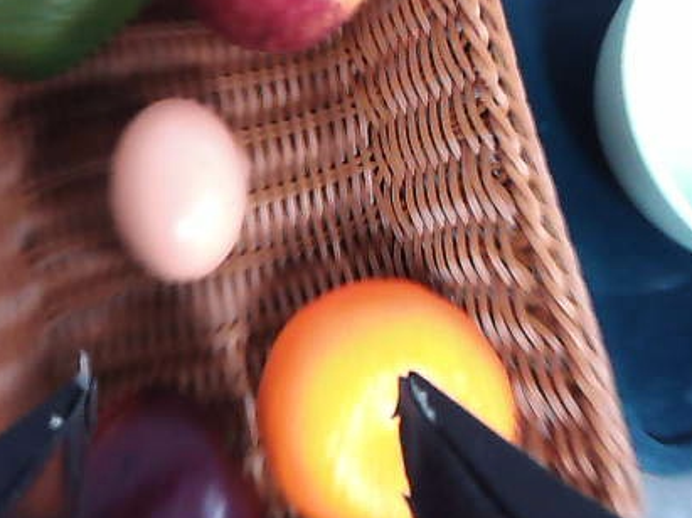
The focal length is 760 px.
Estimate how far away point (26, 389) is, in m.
0.25
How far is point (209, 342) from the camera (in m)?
0.27
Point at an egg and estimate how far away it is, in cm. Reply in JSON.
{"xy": [177, 177], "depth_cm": 24.1}
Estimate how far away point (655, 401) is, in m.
0.30
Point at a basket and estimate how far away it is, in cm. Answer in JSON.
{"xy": [398, 165], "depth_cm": 28.0}
